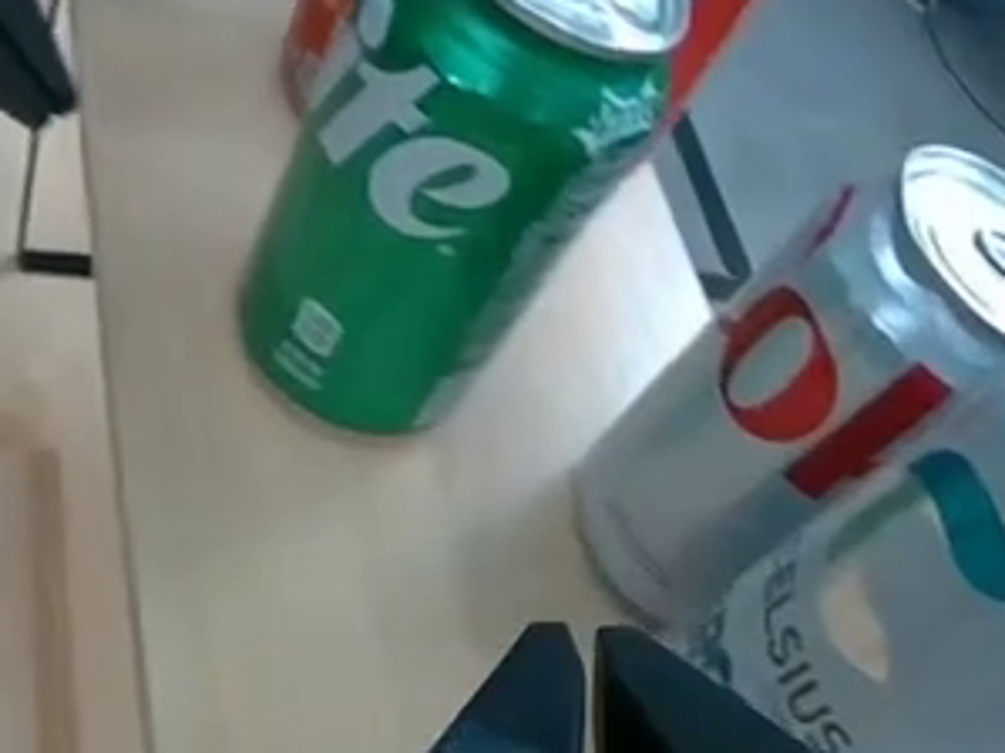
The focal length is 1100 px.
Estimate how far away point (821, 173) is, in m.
2.449
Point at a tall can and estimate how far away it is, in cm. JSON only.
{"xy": [932, 280], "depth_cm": 19.9}
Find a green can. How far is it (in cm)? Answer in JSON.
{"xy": [492, 78], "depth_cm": 18.9}
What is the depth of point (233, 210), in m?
0.297
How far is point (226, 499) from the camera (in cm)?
25.1
